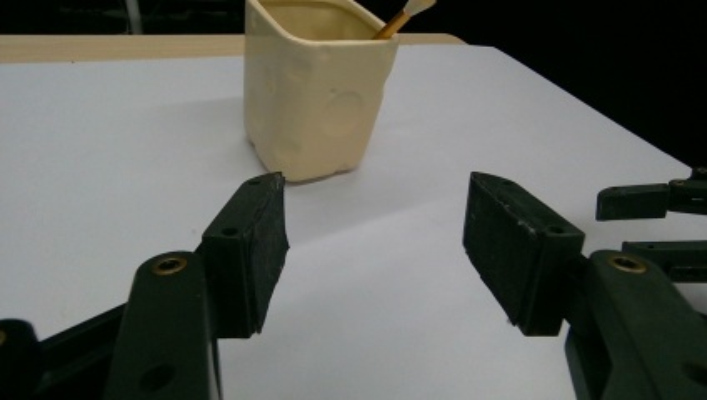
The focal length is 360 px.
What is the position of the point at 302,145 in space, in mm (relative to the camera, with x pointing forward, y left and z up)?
(243, 34, 37)

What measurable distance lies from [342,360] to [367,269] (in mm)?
61

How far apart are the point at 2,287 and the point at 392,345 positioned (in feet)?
0.659

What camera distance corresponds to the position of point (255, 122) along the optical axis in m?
0.265

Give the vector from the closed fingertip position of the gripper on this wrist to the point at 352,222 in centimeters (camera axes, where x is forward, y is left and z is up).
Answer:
(14.8, 1.1, -1.4)

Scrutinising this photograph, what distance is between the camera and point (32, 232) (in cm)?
20.2

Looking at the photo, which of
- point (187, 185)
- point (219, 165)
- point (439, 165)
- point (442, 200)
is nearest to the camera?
point (187, 185)

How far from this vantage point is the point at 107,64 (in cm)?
33.7

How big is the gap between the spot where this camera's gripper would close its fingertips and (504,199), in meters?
0.036

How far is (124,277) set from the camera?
0.640 feet

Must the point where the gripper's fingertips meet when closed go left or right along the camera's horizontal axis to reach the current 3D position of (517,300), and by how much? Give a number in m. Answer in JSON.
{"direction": "right", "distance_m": 0.027}

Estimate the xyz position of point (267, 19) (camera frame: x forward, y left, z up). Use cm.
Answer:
(20.6, 4.9, 10.4)

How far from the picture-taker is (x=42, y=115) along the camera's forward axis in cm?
27.0

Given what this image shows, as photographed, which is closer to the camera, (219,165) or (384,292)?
(384,292)

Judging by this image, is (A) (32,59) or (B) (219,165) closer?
(B) (219,165)

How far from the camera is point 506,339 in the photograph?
0.219 metres

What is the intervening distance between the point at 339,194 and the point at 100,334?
0.217 metres

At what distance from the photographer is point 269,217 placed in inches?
3.57

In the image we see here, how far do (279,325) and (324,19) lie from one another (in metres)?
0.216

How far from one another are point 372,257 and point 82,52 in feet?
1.238

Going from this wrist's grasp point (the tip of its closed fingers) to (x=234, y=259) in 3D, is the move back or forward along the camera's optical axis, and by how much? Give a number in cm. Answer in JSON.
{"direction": "back", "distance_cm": 3.6}

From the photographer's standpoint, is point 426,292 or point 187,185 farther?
point 187,185

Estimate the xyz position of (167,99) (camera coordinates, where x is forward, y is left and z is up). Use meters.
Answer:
(0.318, 0.164, 0.090)

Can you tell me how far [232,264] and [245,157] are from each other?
223mm

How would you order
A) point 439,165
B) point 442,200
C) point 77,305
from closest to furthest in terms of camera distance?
point 77,305
point 442,200
point 439,165

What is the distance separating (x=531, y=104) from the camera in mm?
479

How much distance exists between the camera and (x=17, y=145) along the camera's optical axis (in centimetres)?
24.5
